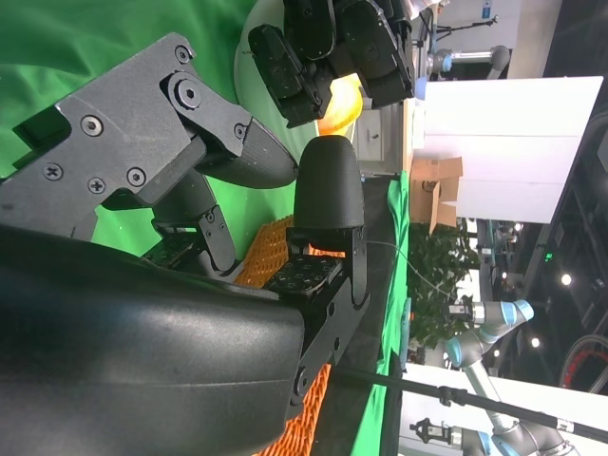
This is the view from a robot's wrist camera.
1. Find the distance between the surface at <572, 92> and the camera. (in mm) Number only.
1962
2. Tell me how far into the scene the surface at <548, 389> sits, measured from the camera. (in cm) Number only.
172.7
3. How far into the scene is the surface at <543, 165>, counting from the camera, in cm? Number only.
227.8
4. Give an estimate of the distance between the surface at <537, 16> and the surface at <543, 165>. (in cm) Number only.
220.9
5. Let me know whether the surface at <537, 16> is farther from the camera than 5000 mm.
no
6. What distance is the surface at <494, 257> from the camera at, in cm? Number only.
489.9
